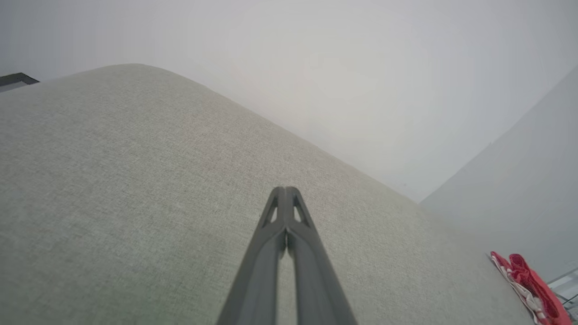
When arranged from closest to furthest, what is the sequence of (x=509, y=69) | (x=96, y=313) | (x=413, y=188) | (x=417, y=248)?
1. (x=96, y=313)
2. (x=417, y=248)
3. (x=509, y=69)
4. (x=413, y=188)

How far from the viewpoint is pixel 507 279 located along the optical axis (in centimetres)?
41.1

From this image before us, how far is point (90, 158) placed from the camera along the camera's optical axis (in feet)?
0.640

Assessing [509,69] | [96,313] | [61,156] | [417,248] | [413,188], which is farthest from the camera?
[413,188]

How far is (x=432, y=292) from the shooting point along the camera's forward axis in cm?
26.8

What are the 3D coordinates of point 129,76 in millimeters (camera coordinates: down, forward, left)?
(-127, 340, 251)

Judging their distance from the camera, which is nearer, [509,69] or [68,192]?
[68,192]

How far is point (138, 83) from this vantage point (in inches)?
13.08

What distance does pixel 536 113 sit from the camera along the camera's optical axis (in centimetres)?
56.8

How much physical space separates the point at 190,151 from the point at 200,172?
0.034 metres

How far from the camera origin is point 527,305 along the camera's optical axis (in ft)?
1.222

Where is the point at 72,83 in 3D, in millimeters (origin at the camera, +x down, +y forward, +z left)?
(-92, 268, 277)

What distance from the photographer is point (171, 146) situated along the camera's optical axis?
0.822 feet

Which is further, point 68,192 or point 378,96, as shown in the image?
point 378,96

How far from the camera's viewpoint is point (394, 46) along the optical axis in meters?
0.523

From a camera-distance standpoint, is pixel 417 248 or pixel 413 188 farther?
pixel 413 188

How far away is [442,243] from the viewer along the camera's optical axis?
0.378 meters

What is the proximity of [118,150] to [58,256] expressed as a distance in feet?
0.349

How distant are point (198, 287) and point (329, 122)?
1.808 ft

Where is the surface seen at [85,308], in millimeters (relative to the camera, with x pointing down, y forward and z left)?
(95, 129, 127)

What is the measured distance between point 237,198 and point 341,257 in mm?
131

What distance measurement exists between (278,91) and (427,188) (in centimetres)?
58.2

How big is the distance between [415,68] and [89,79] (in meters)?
0.651
